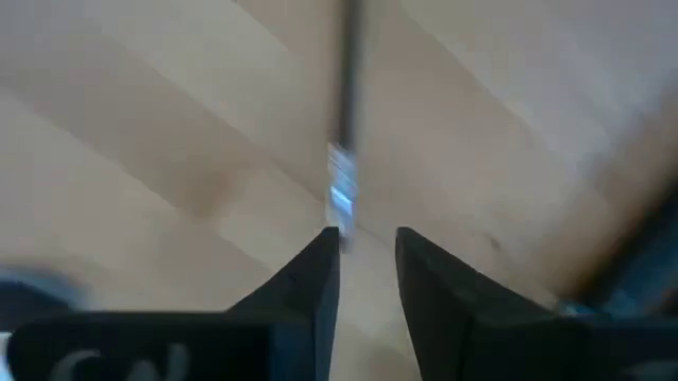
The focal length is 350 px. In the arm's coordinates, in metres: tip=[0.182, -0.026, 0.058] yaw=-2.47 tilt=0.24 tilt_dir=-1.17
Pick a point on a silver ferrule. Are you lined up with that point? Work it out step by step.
Silver ferrule: at (339, 196)
Spot straight below the gripper: (346, 201)
Offset right in the picture ~ -0.003 m
Offset up in the picture ~ 0.004 m
Picture right, in the arm's axes = (cos(yaw), sin(yaw)) = (cos(-2.47), sin(-2.47)) = (-0.783, -0.622)
Picture up, in the arm's axes = (-sin(yaw), cos(yaw)) = (0.622, -0.783)
Move = offset right * picture right + offset up * picture up = -0.003 * (-0.783, -0.622) + 0.004 * (0.622, -0.783) = (0.005, -0.001) m
New position = tip + move = (0.182, -0.026) + (0.005, -0.001) = (0.187, -0.027) m
Distance to move = sqrt(0.005**2 + (-0.001)**2) = 0.005 m
Lined up (within 0.02 m)? 0.005 < 0.02, so yes
